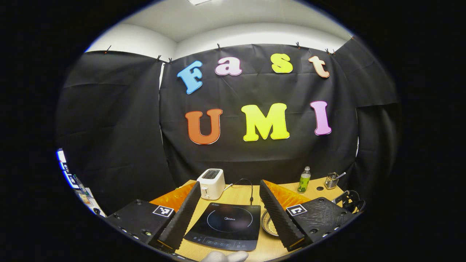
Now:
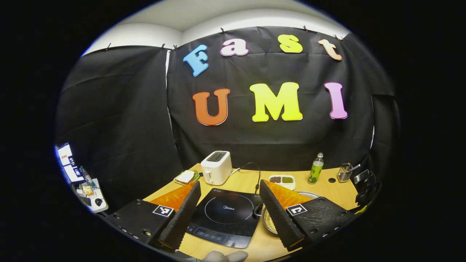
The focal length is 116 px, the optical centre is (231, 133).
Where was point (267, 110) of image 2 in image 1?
[257, 130]
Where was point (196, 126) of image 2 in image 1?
[188, 144]
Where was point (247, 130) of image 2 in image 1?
[238, 148]
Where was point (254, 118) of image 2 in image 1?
[245, 138]
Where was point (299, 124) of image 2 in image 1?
[286, 141]
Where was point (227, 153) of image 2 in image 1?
[220, 170]
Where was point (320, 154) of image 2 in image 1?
[307, 167]
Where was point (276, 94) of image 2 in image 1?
[265, 115]
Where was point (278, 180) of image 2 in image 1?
hidden
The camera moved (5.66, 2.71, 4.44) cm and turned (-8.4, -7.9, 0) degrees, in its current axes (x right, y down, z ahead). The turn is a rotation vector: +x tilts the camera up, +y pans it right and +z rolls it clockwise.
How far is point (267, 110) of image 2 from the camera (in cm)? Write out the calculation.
In image 1: (257, 130)
Lens distortion: small
With the camera's turn undone = (257, 130) rotated by (8.4, 7.9, 0) degrees = (275, 112)
Disparity in x = 275 - 267 = 8 px, too small to triangulate
Estimated depth ~ 70.6 cm
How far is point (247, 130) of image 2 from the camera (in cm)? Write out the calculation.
In image 1: (238, 148)
Lens distortion: small
With the camera's turn undone = (238, 148) rotated by (8.4, 7.9, 0) degrees = (254, 131)
Disparity in x = 254 - 247 = 7 px, too small to triangulate
Estimated depth ~ 76.9 cm
